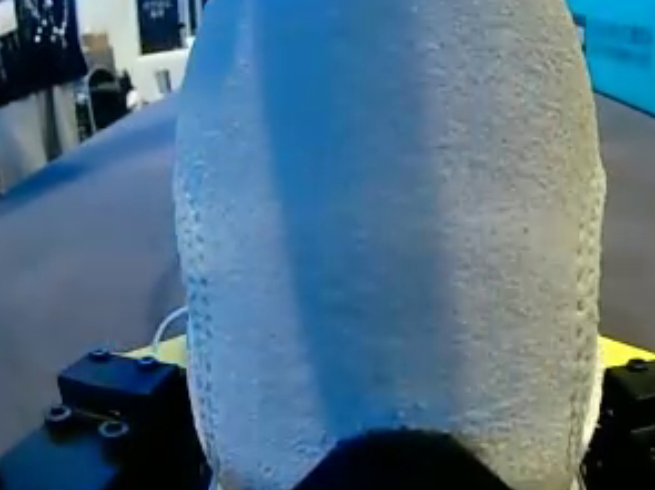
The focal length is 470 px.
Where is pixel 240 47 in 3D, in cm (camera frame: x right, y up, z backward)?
(-1.3, 2.8, -6.3)

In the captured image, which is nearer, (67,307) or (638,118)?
(67,307)

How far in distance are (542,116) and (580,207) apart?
15 mm

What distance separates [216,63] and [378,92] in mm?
26

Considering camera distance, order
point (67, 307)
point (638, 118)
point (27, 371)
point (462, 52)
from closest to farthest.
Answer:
point (462, 52) < point (27, 371) < point (67, 307) < point (638, 118)

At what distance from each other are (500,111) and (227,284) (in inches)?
1.78

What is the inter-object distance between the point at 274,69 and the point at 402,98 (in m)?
0.019

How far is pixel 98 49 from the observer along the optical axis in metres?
3.164

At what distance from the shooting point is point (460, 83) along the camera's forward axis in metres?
0.058

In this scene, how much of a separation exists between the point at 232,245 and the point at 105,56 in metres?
3.963

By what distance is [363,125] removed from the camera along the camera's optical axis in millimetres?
59

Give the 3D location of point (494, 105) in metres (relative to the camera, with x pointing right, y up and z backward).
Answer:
(0.022, 0.019, -0.058)

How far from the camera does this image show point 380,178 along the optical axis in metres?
0.060

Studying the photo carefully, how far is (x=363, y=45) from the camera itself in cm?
5.8

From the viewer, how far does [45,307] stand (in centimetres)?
20.3

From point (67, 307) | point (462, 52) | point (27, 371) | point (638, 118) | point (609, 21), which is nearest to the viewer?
point (462, 52)

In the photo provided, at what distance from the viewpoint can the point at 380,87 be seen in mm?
58

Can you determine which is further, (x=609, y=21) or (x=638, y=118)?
(x=609, y=21)

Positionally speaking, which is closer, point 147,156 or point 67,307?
point 67,307

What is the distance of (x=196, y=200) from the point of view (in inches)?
2.65

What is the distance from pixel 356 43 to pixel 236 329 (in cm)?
4.3

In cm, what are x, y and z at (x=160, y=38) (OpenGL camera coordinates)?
(-180.3, 204.5, -430.8)

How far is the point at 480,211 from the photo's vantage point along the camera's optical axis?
5.9 cm
